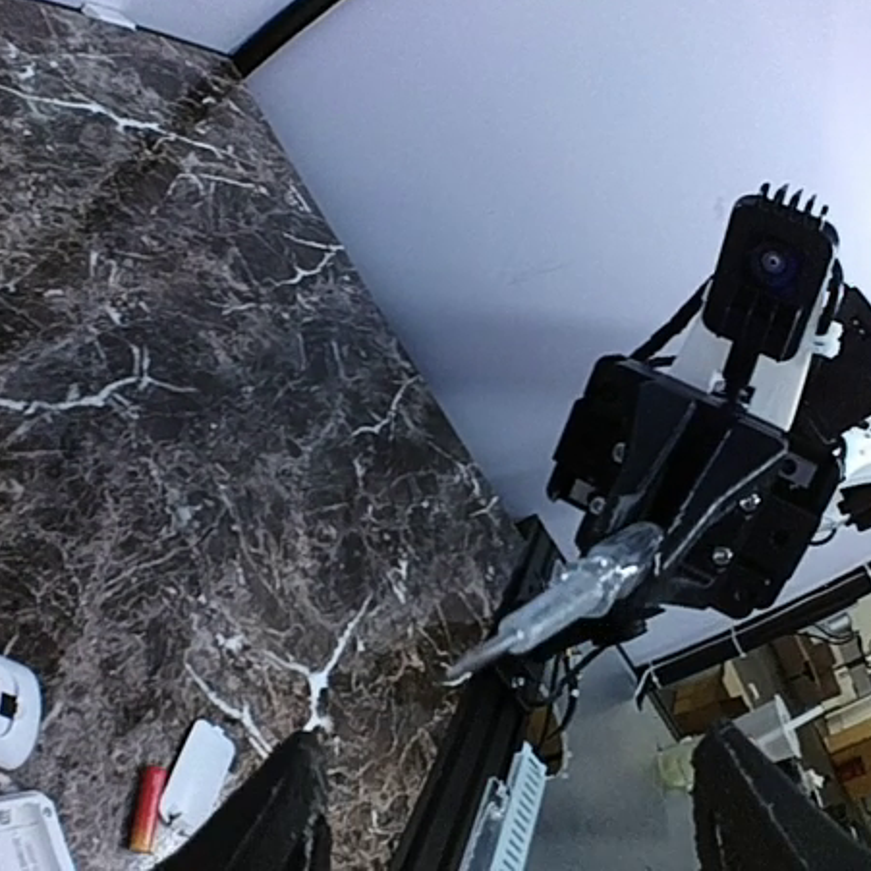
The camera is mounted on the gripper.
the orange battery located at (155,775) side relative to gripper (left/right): Left.
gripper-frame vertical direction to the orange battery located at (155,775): Down.
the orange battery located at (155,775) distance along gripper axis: 3.6 in.
